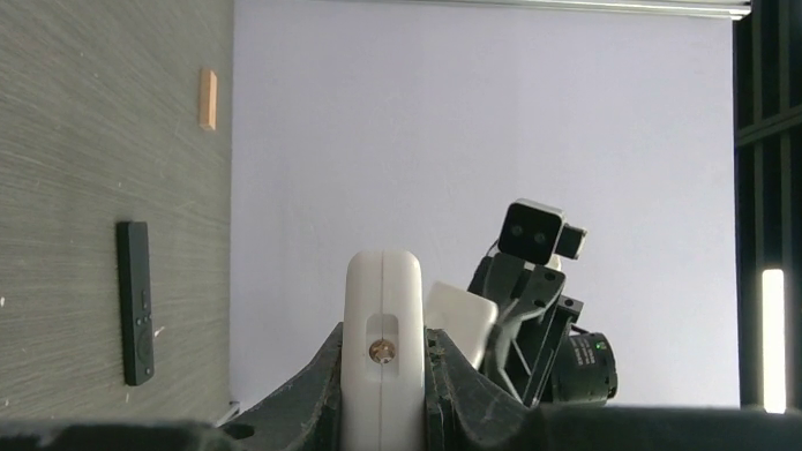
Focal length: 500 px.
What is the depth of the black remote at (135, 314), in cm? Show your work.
True size ~ 15.0 cm
Edge pixels: (131, 221), (139, 384)
Apparent size = sqrt((139 - 131)**2 + (384 - 221)**2) = 163 px
Depth = focal length * true size / apparent size = 500 * 15.0 / 163 = 46.0 cm
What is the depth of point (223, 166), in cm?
77.2
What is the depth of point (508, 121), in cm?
88.8
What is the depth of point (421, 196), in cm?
87.6
